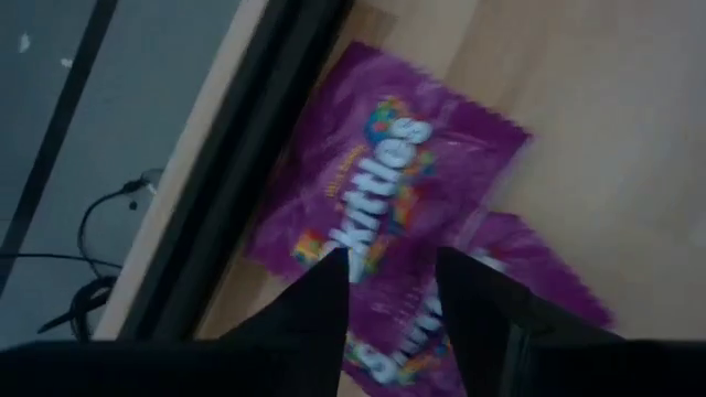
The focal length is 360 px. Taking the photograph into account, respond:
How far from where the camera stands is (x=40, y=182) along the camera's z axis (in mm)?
1195

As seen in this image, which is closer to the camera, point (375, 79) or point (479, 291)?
point (479, 291)

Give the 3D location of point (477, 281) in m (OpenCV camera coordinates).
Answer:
(0.027, 0.018, 0.079)

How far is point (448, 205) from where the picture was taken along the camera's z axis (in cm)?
10.6

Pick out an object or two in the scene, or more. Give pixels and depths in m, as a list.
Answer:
- black frame rail (221, 199): 0.124 m

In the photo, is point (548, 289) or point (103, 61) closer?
point (548, 289)

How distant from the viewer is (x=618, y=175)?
0.12m

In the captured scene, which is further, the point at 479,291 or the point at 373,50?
the point at 373,50

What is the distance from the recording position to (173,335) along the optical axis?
0.14 metres

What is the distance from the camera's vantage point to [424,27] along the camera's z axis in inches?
4.87

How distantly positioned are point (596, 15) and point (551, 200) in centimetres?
6.1

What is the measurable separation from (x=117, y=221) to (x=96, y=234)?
0.313 ft

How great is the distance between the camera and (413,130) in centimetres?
11.0

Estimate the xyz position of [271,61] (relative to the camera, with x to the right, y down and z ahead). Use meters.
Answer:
(-0.027, -0.046, 0.117)

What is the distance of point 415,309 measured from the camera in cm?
10.9

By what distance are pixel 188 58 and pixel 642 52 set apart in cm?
118.2

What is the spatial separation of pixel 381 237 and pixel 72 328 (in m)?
1.50

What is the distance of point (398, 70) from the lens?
4.66 inches
